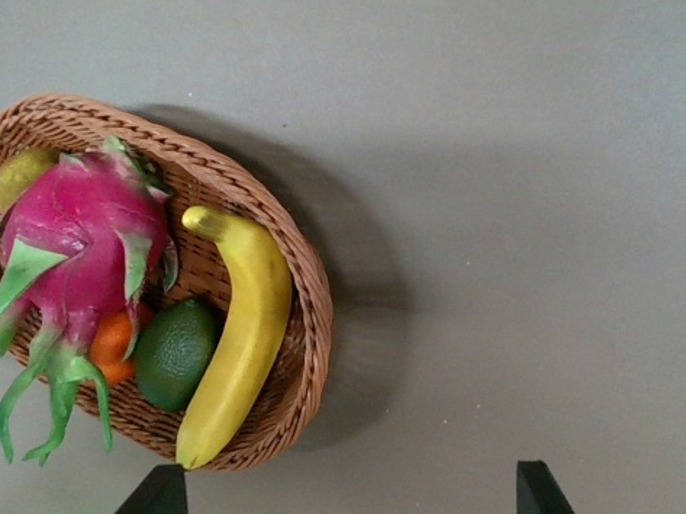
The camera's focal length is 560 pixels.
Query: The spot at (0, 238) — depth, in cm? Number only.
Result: 43.0
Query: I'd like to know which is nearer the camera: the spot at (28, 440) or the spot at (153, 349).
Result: spot at (153, 349)
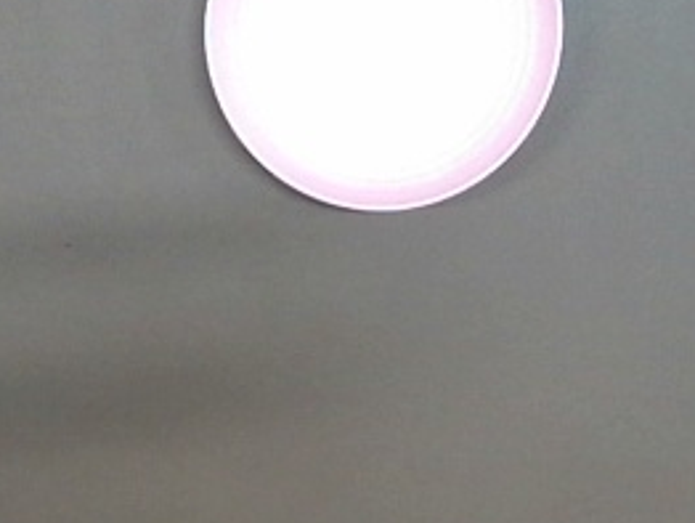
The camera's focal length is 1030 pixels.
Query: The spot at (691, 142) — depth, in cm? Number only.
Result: 60.8
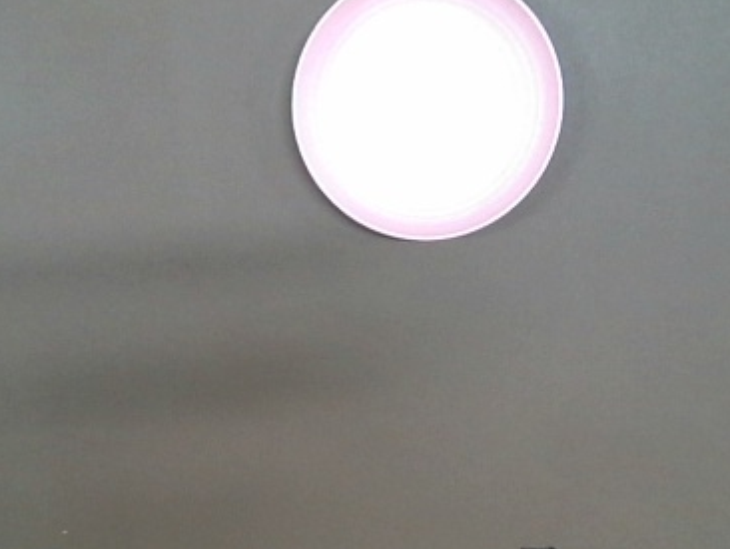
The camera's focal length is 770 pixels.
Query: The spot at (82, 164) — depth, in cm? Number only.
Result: 60.2
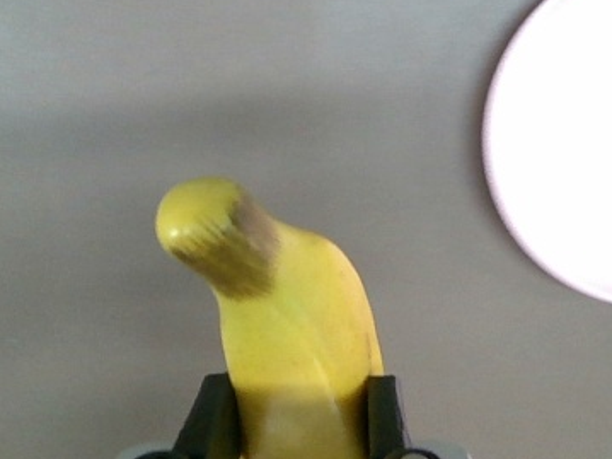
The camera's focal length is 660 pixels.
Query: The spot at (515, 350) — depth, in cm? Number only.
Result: 40.6
